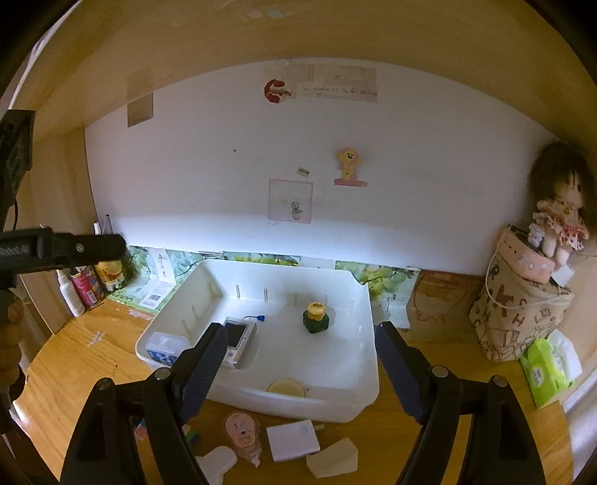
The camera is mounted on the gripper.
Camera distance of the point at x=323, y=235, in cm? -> 38.5 centimetres
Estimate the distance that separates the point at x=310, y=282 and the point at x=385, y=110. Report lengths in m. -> 0.317 metres
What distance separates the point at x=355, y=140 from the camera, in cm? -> 29.8 centimetres
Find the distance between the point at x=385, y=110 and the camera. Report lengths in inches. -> 10.4 inches
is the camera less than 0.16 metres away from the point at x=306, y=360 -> no
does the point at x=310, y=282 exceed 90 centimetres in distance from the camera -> no
